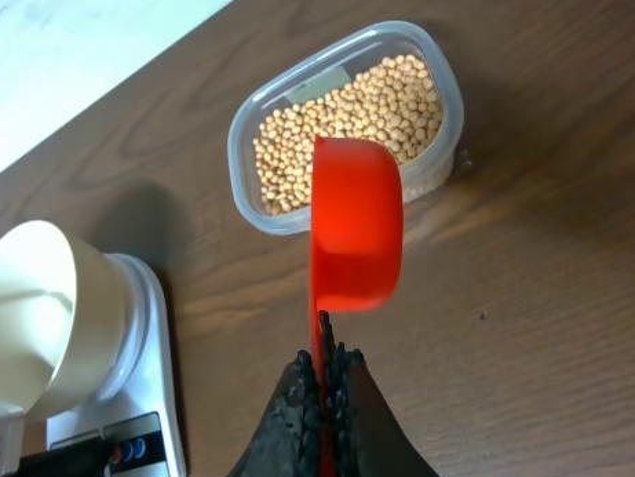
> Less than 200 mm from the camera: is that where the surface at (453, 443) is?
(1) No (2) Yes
1
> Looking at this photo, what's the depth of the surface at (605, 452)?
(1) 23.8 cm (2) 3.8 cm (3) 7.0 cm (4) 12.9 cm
1
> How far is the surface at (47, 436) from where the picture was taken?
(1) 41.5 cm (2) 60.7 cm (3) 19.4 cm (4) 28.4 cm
1
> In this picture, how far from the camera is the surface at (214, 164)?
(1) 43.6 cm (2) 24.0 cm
1
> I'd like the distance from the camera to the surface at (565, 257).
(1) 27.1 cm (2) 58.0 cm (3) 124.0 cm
1
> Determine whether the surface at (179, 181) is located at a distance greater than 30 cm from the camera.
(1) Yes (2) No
1
